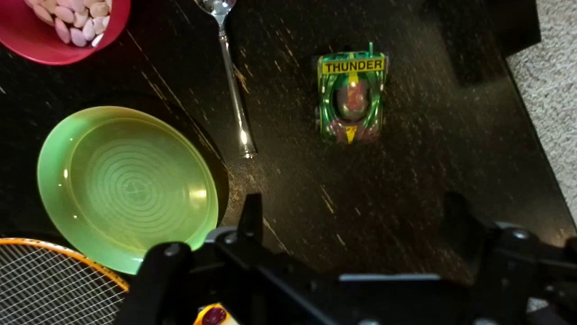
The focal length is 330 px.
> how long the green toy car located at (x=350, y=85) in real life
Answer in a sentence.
Measured along its longest side, the green toy car located at (x=350, y=85) is about 2.9 inches.
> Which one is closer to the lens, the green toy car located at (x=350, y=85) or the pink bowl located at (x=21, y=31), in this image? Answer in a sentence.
In the depth comparison of the green toy car located at (x=350, y=85) and the pink bowl located at (x=21, y=31), the closer one is the green toy car.
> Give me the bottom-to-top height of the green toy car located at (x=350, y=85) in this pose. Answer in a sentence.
The green toy car located at (x=350, y=85) rises 1.9 inches from the table.
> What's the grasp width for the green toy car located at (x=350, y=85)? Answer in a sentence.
To fit around the green toy car located at (x=350, y=85), the fingers should spread 1.9 inches.
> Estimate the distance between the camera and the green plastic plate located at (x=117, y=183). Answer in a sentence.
The camera is separated from the green plastic plate located at (x=117, y=183) by 14.1 inches.
